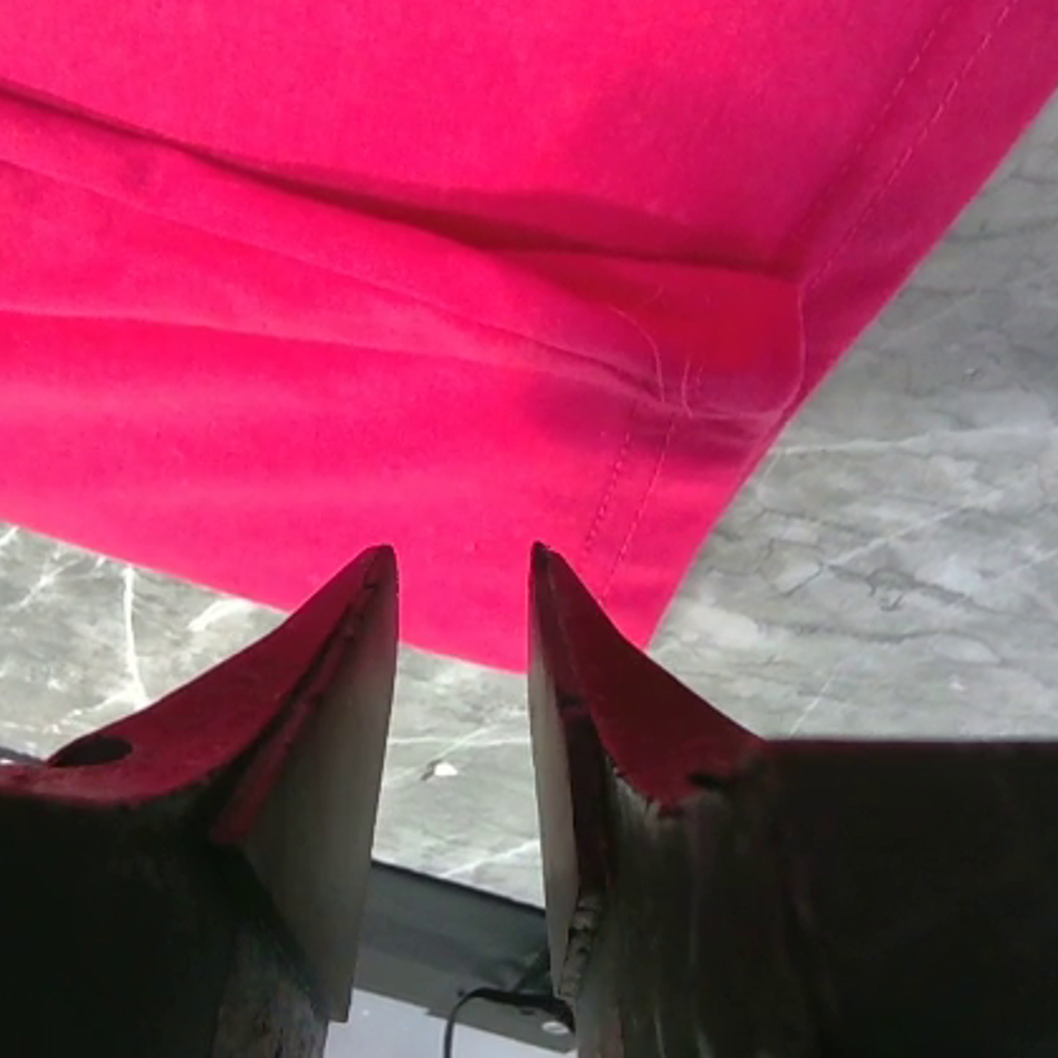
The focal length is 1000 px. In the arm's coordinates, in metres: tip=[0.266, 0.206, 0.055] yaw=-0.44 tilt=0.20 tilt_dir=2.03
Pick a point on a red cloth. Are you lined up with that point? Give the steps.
Red cloth: pixel (225, 218)
Where the gripper would land: (501, 401)
Gap right in the picture ~ -0.043 m
Gap up in the picture ~ 0.036 m
Picture right, in the arm's axes = (cos(yaw), sin(yaw)) = (cos(-0.44), sin(-0.44)) = (0.905, -0.426)
Picture up, in the arm's axes = (-sin(yaw), cos(yaw)) = (0.426, 0.905)
Move = gap right * picture right + gap up * picture up = -0.043 * (0.905, -0.426) + 0.036 * (0.426, 0.905) = (-0.024, 0.051) m
New position = tip + move = (0.266, 0.206) + (-0.024, 0.051) = (0.242, 0.257) m
Length of the move = sqrt((-0.024)**2 + 0.051**2) = 0.056 m
Lined up (within 0.02 m)? 0.056 >= 0.02, so no
